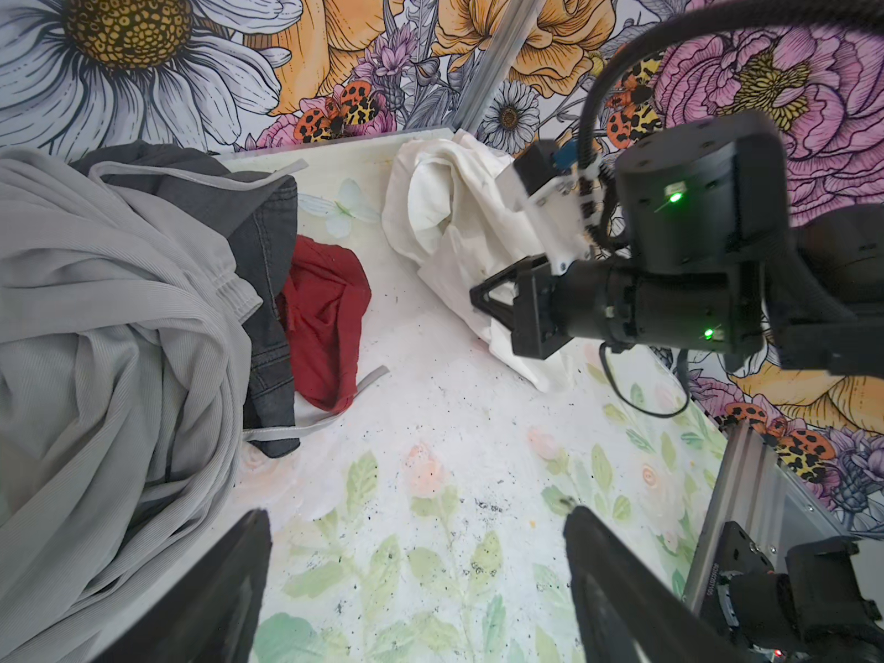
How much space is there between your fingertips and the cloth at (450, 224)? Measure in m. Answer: about 0.447 metres
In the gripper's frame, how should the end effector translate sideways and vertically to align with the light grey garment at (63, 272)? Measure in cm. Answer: 17.3 centimetres to the left, 2.5 centimetres up
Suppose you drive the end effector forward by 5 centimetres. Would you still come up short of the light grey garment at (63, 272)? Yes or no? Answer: yes
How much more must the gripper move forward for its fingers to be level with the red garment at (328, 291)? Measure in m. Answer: about 0.306 metres
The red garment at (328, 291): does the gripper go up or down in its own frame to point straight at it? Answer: down
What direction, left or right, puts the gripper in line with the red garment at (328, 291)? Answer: left
